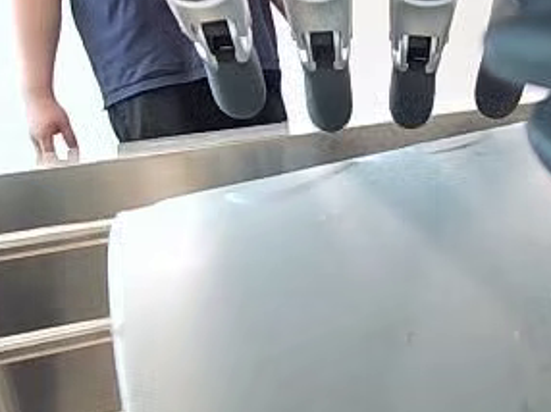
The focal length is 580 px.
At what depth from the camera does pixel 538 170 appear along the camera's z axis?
8.9 cm

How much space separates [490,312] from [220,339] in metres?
0.039

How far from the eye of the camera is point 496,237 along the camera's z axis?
86 millimetres

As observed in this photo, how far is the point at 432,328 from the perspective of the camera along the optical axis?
0.273ft

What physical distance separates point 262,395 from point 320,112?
125mm

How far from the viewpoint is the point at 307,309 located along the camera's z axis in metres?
0.086

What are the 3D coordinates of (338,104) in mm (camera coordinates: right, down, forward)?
(21, -33, 192)

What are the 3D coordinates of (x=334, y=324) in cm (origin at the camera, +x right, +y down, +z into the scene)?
(0.9, 1.7, 8.5)

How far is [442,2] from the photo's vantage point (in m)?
0.134

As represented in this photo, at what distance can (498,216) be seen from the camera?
0.087m

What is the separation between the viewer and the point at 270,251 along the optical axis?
8.8 cm

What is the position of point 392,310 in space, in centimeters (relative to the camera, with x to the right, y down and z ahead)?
(1.7, 1.5, 8.4)

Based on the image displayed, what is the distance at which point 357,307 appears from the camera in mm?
85

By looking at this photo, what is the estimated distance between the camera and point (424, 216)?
8.7 cm
